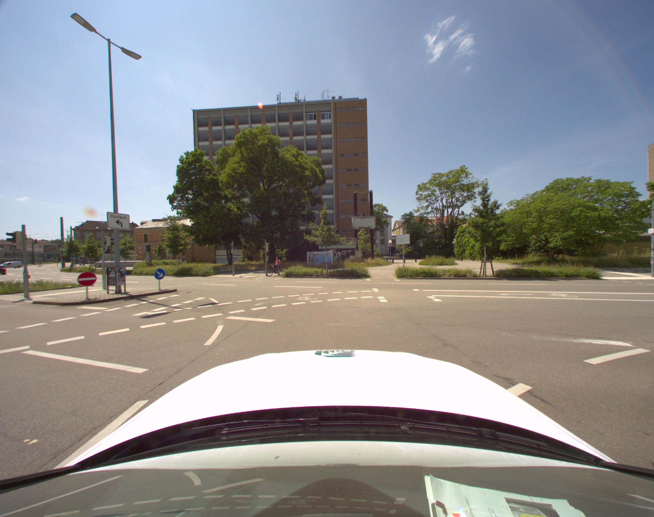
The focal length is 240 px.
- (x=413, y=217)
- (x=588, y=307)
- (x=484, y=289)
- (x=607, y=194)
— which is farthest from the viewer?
(x=413, y=217)

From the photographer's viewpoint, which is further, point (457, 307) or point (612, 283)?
point (612, 283)

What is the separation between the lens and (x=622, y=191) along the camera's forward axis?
1818 cm

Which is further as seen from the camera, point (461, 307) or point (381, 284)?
point (381, 284)

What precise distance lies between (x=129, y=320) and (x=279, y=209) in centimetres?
3024

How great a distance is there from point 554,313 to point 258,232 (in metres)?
29.4

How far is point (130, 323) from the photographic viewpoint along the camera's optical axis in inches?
252

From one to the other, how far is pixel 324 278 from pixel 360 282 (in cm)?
480

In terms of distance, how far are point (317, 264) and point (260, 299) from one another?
19331 mm

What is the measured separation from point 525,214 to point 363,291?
66.3 feet

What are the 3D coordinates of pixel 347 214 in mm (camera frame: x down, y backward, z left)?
(-10125, -58504, -3852)

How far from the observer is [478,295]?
974 centimetres

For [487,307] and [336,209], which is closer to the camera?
[487,307]

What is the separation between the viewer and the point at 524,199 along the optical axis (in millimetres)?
23942

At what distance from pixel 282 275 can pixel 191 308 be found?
14.2 m

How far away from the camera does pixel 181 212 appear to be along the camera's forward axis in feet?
116

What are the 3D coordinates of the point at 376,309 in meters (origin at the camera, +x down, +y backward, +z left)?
(1.55, -7.27, -1.32)

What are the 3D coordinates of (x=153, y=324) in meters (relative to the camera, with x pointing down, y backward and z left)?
(1.66, -6.13, 4.46)

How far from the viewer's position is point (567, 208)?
763 inches

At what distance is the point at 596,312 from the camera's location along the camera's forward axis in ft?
21.6

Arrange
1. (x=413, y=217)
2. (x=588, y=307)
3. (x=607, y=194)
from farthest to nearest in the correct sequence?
(x=413, y=217), (x=607, y=194), (x=588, y=307)

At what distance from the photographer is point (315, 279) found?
62.3ft

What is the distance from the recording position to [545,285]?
12681mm
